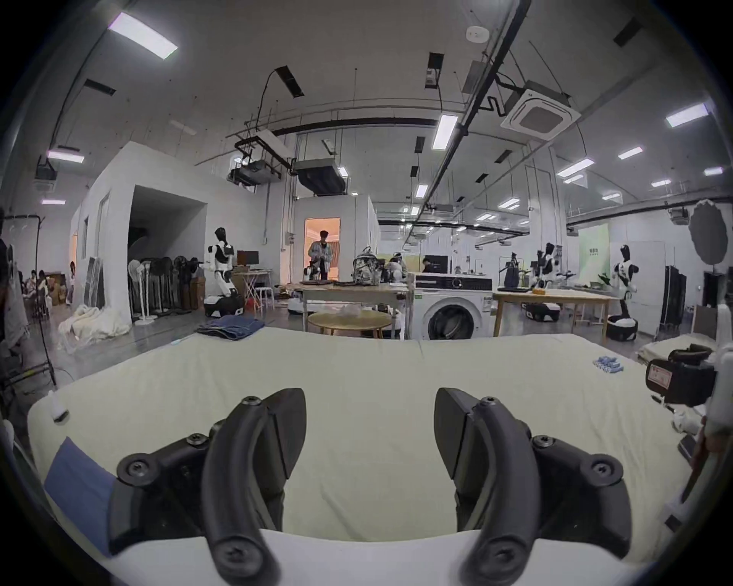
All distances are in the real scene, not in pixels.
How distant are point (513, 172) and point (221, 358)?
857.7cm

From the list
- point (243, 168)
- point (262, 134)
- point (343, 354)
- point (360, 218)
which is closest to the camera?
point (343, 354)

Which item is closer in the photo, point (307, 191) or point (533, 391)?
point (533, 391)

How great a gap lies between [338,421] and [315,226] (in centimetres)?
676.2

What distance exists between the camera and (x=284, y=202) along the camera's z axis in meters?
5.691

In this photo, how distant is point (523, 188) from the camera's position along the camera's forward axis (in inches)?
221.00

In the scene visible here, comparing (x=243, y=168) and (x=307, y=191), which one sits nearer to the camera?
(x=243, y=168)

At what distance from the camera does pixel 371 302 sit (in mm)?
1685

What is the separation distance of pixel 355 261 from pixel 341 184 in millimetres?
4927

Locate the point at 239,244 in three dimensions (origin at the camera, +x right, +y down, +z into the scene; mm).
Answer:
(-3320, -1274, 4951)

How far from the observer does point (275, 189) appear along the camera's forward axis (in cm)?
559.4

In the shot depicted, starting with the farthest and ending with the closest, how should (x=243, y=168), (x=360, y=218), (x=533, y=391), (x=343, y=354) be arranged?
(x=360, y=218), (x=243, y=168), (x=343, y=354), (x=533, y=391)

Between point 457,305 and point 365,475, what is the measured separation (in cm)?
134.6

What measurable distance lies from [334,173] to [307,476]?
5845 millimetres

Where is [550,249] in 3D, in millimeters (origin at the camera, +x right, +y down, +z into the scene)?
(3674, -889, 3283)

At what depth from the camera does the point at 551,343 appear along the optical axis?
2.596 ft

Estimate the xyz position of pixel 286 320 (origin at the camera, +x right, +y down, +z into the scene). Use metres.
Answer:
(-1.332, 0.450, 3.452)

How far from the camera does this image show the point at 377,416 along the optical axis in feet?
1.397

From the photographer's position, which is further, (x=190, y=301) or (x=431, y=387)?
(x=190, y=301)

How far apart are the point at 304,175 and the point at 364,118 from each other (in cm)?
234.3

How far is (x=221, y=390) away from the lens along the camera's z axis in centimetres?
43.8

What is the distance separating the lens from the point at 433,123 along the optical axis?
122.77 inches

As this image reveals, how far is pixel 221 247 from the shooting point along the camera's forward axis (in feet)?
10.180
